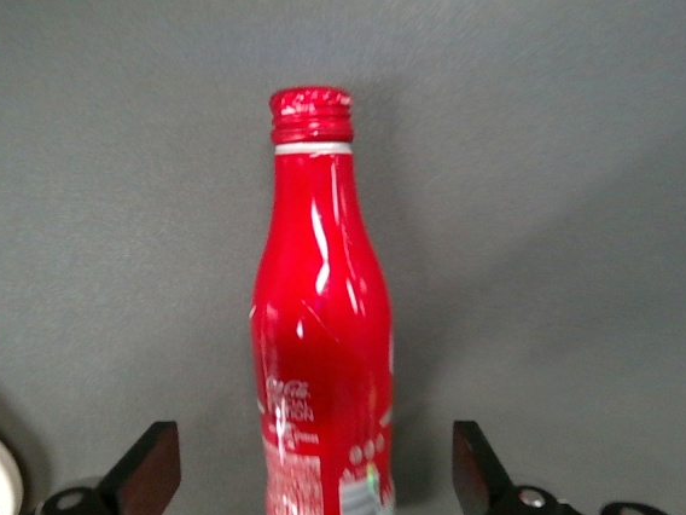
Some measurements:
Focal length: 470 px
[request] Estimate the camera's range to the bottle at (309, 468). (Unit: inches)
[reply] 5.6 inches.
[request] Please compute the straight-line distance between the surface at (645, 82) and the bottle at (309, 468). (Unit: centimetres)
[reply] 18.2 centimetres.
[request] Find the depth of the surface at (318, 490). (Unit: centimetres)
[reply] 14.4 centimetres.
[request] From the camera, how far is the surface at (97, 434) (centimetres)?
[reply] 20.0 centimetres.
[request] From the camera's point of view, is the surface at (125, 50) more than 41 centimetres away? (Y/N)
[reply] N.
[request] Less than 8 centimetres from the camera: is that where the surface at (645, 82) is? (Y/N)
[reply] N.
